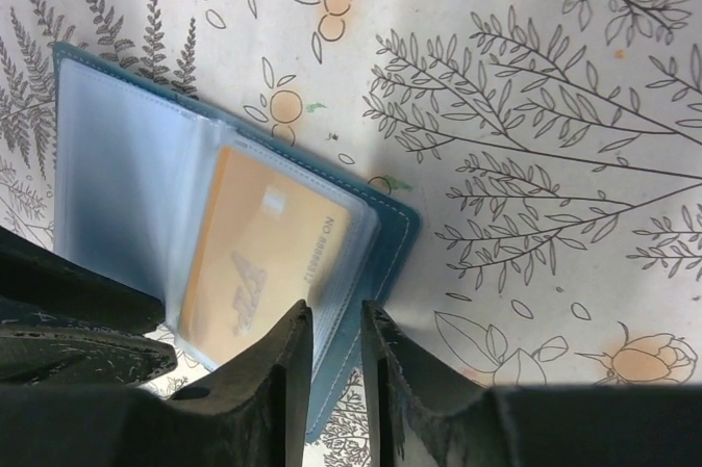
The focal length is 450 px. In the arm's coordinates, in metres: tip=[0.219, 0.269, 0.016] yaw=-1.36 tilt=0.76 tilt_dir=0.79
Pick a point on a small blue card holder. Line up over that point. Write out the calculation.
Small blue card holder: pixel (400, 221)
Where the gripper would land: (343, 305)
Offset right in the picture ≈ 0.018 m
Offset up in the picture ≈ 0.030 m
Picture right, in the arm's axes = (cos(yaw), sin(yaw)) = (cos(-1.36), sin(-1.36)) = (0.209, -0.978)
Picture up, in the arm's axes = (-sin(yaw), cos(yaw)) = (0.978, 0.209)
Move = offset right × picture right + offset up × picture up = 0.018 × (0.209, -0.978) + 0.030 × (0.978, 0.209) = (0.033, -0.011) m
Target = tip + move = (0.219, 0.269) + (0.033, -0.011) = (0.252, 0.258) m
Distance to move = √(0.033² + (-0.011)²) = 0.035 m
Lined up already (within 0.02 m)? 0.035 ≥ 0.02, so no
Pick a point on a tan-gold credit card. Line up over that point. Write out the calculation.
Tan-gold credit card: pixel (274, 226)
Where the gripper would land: (343, 305)
Offset right in the picture ≈ -0.026 m
Offset up in the picture ≈ 0.025 m
Picture right, in the arm's axes = (cos(yaw), sin(yaw)) = (cos(-1.36), sin(-1.36)) = (0.209, -0.978)
Picture up, in the arm's axes = (-sin(yaw), cos(yaw)) = (0.978, 0.209)
Move = offset right × picture right + offset up × picture up = -0.026 × (0.209, -0.978) + 0.025 × (0.978, 0.209) = (0.019, 0.031) m
Target = tip + move = (0.219, 0.269) + (0.019, 0.031) = (0.238, 0.300) m
Distance to move = √(0.019² + 0.031²) = 0.036 m
Lined up already (within 0.02 m)? 0.036 ≥ 0.02, so no
